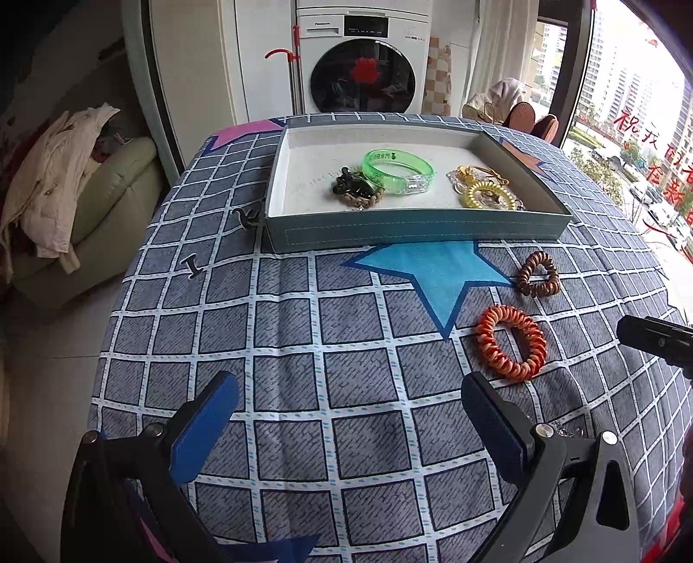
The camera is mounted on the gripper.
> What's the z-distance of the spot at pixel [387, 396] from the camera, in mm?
137 millimeters
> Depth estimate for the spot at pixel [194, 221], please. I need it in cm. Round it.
23 centimeters
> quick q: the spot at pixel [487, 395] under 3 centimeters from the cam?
no
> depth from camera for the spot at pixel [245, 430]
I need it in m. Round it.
0.13 meters
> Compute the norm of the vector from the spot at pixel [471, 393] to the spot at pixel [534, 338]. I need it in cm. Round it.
10 centimeters
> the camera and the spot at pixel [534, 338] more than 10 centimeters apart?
yes
